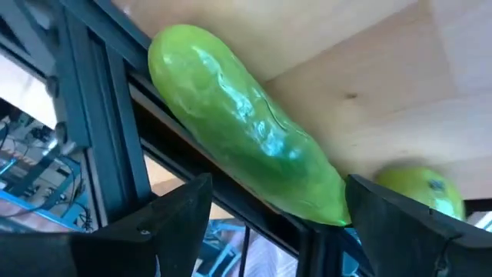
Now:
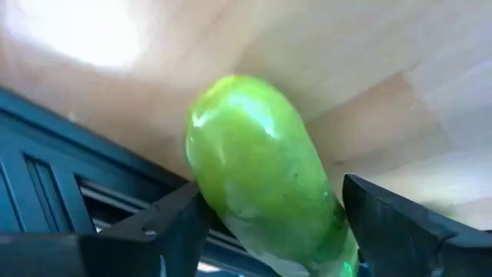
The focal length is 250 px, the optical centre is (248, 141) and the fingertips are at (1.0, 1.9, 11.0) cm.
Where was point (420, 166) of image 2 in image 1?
[424, 112]
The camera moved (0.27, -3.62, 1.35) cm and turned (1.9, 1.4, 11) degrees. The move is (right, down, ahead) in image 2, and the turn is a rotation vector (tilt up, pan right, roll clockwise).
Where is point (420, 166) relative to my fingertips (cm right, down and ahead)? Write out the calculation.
Match in image 1: (424, 112)
Lens distortion: small
Without the rotation = (424, 112) rotated by (-1.9, -1.4, -11) degrees = (406, 89)
Disparity in y = 89 − 166 = -77 px
Pixels from centre = 89 − 141 = -52 px
Depth = (focal length × move down − pixels from centre × move ahead) / disparity = (250 × (-3.62) − (-52) × 1.35) / (-77) = (-905 − (-70.2)) / (-77) = -834.8 / (-77) = 10.8 cm
Right of the camera = (x − centre x) × depth / focal length = (420 − 248) × 10.8 / 250 = 7.4 cm
Down from the camera = (y − centre y) × depth / focal length = (166 − 141) × 10.8 / 250 = 1.1 cm
Offset = (right, down, depth) − fingertips = (7.4, 1.1, 10.8) − (1.0, 1.9, 11.0) = (6.4, -0.8, -0.2) cm
Between the fingers? no
